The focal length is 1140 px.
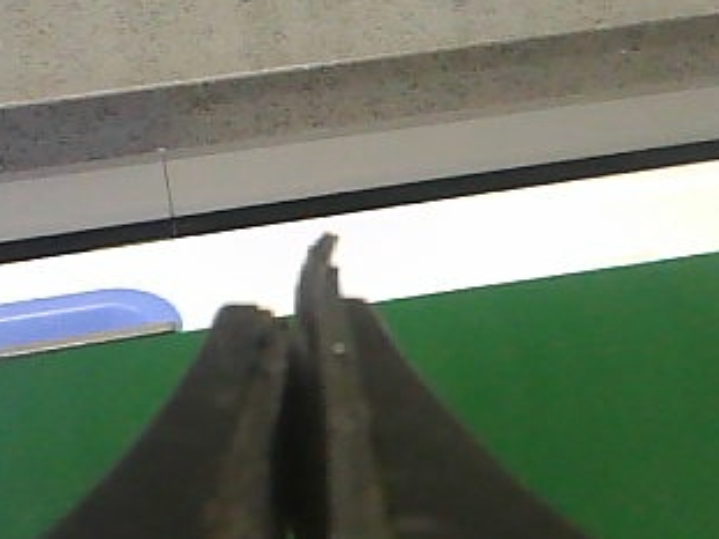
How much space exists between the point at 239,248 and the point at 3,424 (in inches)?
8.70

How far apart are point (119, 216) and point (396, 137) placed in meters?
0.15

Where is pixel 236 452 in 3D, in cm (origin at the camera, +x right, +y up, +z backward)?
(-0.9, -1.3, -8.4)

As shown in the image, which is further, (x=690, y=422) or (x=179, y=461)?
(x=690, y=422)

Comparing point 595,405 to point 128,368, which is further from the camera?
point 128,368

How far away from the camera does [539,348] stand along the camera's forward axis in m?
0.42

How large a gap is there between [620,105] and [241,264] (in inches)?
8.85

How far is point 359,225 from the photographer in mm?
619

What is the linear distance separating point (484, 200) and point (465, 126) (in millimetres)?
45

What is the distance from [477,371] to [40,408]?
6.10 inches

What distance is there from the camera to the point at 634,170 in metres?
0.66

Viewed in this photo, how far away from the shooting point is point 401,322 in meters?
0.44

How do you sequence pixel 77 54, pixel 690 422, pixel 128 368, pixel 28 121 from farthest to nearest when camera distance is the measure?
pixel 77 54 > pixel 28 121 > pixel 128 368 > pixel 690 422

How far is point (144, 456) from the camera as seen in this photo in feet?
0.27

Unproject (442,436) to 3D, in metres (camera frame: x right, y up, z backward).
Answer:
(0.006, -0.012, -0.087)

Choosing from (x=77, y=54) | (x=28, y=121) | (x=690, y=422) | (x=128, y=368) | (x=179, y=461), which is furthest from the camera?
(x=77, y=54)

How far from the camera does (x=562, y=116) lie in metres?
0.62

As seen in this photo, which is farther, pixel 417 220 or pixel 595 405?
pixel 417 220

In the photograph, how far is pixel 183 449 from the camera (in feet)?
0.28

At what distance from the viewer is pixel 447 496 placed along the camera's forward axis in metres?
0.08

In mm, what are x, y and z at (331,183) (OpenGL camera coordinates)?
(-15, 46, -622)

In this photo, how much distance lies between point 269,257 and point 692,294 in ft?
0.76

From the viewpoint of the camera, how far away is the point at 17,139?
566 millimetres
